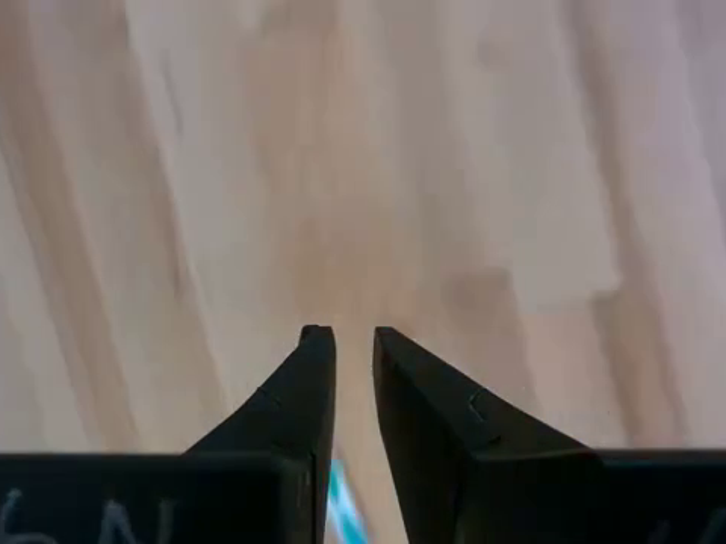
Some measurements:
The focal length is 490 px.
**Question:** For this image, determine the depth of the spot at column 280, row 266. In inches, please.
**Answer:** Approx. 8.4 in

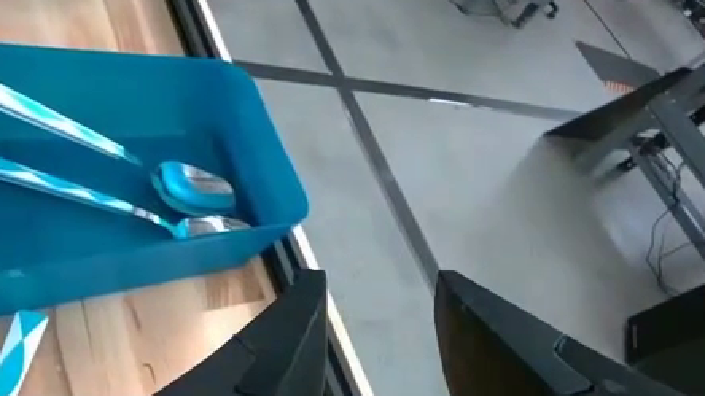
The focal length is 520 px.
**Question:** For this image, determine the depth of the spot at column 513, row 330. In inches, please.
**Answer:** Approx. 3.0 in

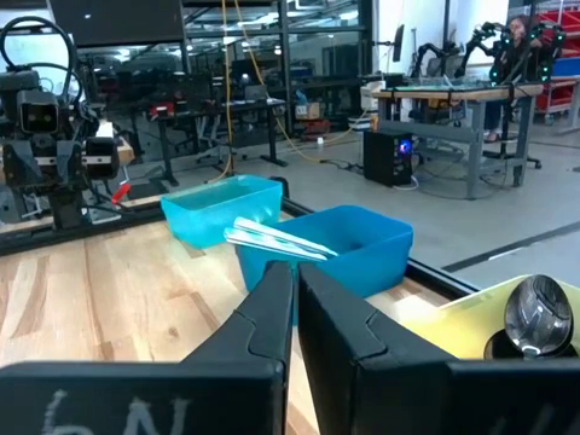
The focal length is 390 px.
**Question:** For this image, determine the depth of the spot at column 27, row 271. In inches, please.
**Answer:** Approx. 20.8 in

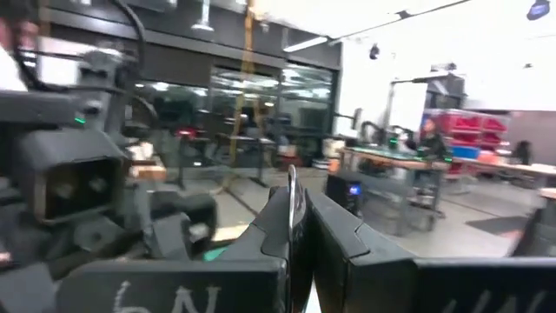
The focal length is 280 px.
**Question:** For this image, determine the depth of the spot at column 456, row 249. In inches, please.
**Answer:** Approx. 114.1 in

